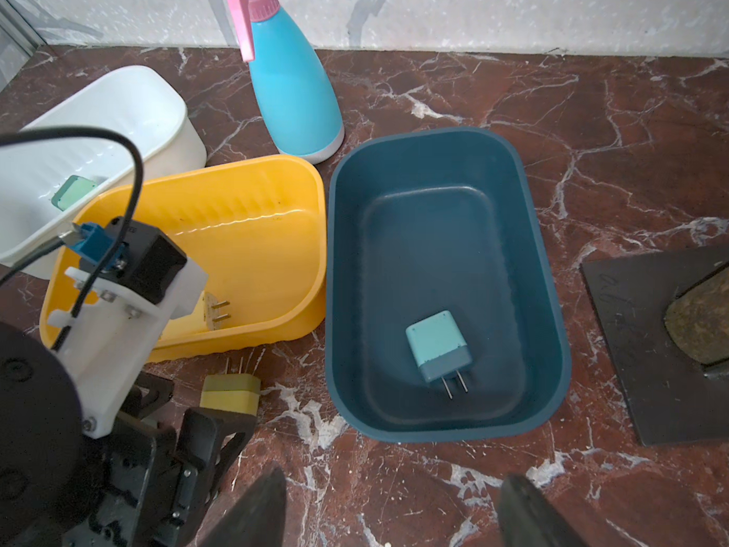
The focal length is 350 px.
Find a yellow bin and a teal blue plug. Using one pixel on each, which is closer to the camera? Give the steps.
Yellow bin: pixel (242, 214), depth ≈ 38.2 cm
Teal blue plug: pixel (438, 343), depth ≈ 28.0 cm
Depths: 28.0 < 38.2
Answer: teal blue plug
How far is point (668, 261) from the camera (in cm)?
31.2
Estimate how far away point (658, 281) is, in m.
0.30
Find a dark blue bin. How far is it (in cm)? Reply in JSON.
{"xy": [434, 234], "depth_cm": 35.0}
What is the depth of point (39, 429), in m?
0.10
